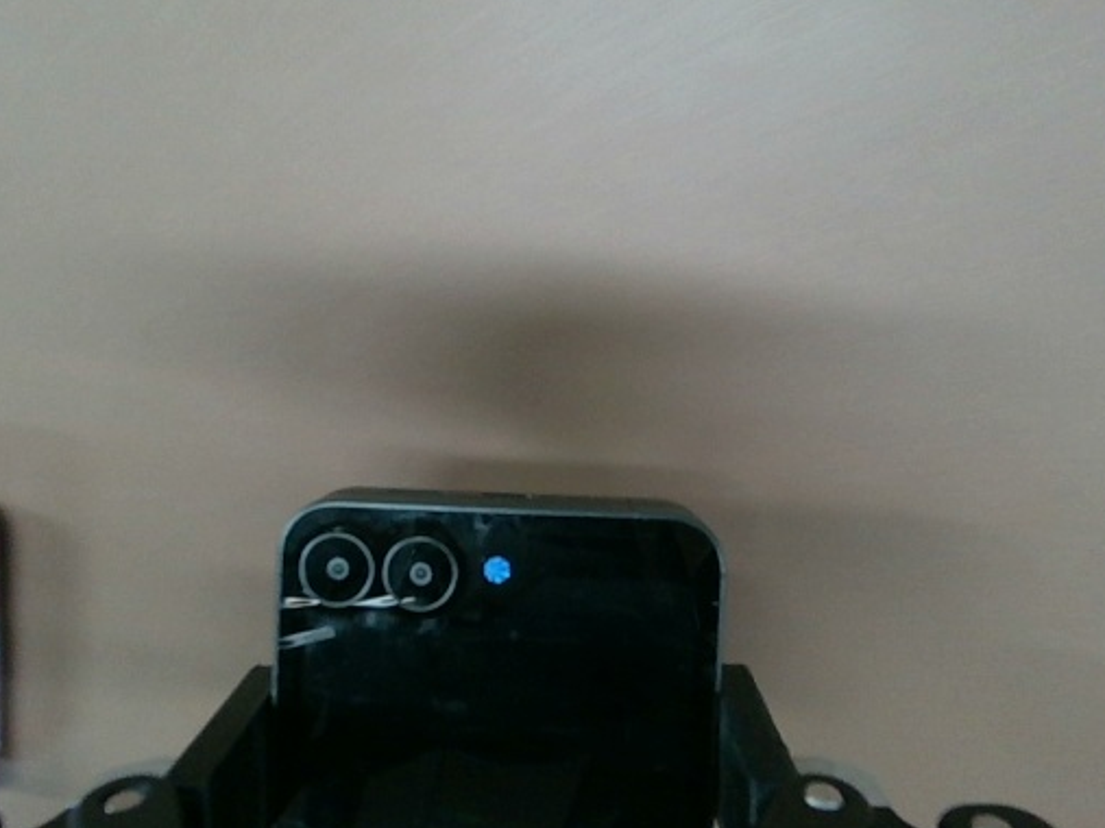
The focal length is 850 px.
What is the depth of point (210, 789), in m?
0.12
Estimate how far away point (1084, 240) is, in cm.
17.6
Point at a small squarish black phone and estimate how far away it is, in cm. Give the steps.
Pixel: (498, 661)
Endpoints: (274, 689), (715, 700)
Apparent size = sqrt((715 - 274)^2 + (700 - 689)^2) = 441 px
True size: about 6.9 cm
Depth = focal length * true size / apparent size = 850 * 6.9 / 441 = 13.3 cm
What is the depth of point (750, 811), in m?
0.12
